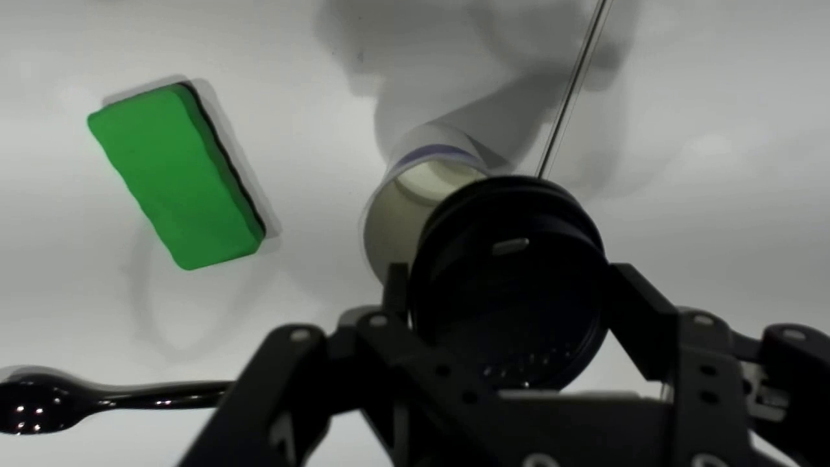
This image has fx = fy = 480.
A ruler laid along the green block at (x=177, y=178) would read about 10.3 centimeters.
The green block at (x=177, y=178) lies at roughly 26.7 centimeters from the camera.
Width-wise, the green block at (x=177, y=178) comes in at 5.6 centimeters.
